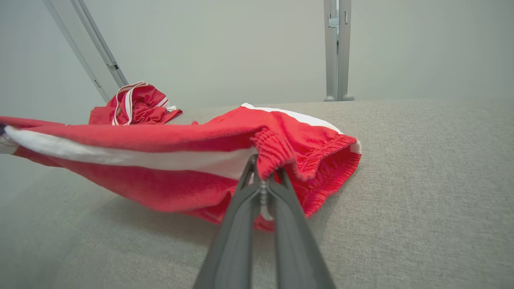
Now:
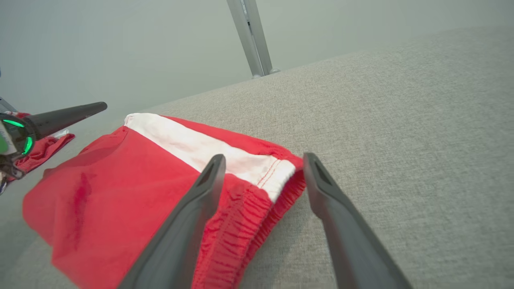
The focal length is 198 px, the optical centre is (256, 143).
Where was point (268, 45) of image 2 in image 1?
[350, 73]
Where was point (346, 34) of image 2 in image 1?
[431, 78]
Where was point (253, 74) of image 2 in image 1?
[327, 94]
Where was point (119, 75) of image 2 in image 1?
[214, 71]
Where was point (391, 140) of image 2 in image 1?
[470, 177]
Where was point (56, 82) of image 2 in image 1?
[163, 66]
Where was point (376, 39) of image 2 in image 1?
[461, 89]
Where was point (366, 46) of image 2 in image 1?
[448, 93]
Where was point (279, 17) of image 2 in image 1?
[368, 50]
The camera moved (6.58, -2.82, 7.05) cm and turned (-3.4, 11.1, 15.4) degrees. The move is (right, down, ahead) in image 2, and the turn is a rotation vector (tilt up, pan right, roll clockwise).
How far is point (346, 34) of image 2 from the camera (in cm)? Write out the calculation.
Match in image 1: (431, 78)
Lens distortion: small
With the camera's turn undone = (431, 78) rotated by (3.4, -11.1, -15.4) degrees = (354, 39)
Parallax in x = 354 - 346 = 8 px, too small to triangulate
Depth ~ 56.0 cm
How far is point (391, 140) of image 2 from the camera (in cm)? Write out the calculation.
Match in image 1: (470, 177)
Lens distortion: too large to triangulate
Depth ~ 15.3 cm
